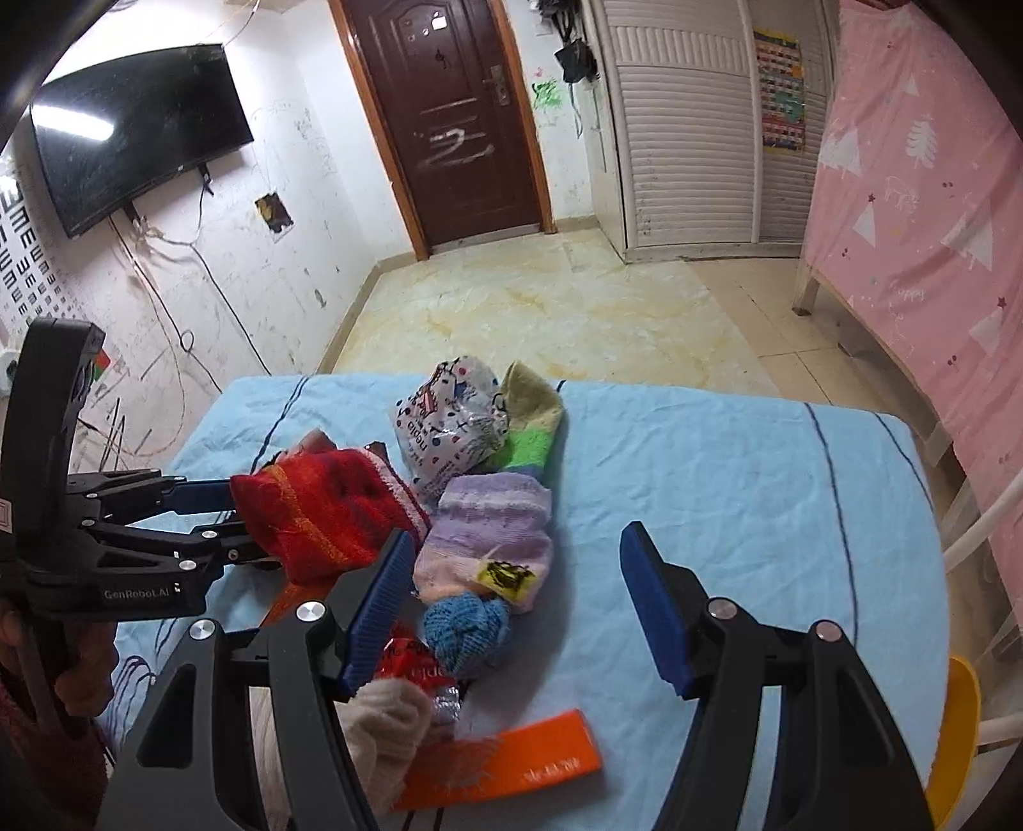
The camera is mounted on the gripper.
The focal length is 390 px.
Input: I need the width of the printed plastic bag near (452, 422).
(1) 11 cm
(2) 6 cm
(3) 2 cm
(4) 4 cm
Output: 2
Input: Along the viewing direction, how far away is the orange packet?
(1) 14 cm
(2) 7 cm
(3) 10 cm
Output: 3
